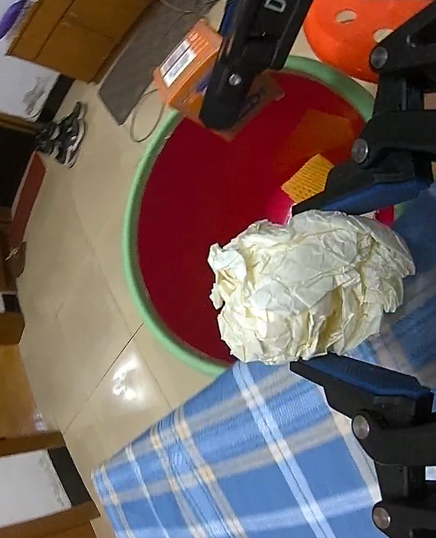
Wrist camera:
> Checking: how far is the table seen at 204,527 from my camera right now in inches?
7.6 in.
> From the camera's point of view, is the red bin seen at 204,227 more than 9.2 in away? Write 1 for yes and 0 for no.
1
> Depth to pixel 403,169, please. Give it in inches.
2.6 in.
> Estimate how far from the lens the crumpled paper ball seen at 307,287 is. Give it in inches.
3.6 in.
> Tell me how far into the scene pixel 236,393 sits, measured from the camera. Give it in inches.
7.5 in.
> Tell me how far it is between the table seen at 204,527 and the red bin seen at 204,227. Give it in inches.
11.7 in.
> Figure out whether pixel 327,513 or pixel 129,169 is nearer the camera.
Pixel 327,513.
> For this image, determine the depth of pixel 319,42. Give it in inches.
11.6 in.
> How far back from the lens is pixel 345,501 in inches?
5.4 in.
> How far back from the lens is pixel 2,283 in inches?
78.3 in.
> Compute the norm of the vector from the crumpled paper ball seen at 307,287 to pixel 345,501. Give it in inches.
5.5 in.
